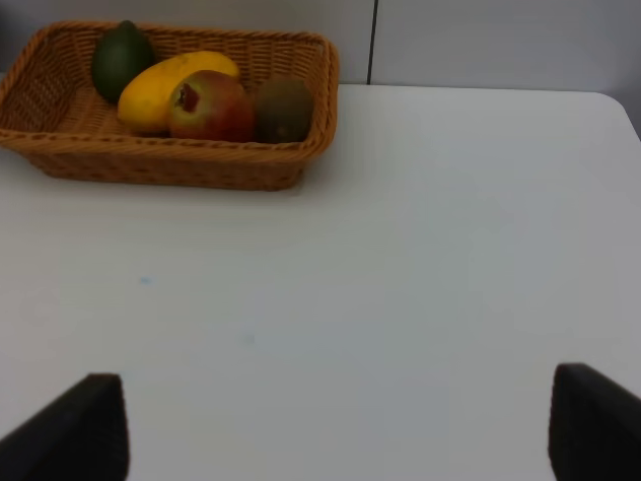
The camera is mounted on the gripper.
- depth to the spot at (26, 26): 65cm.
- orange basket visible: True.
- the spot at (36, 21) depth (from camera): 65cm.
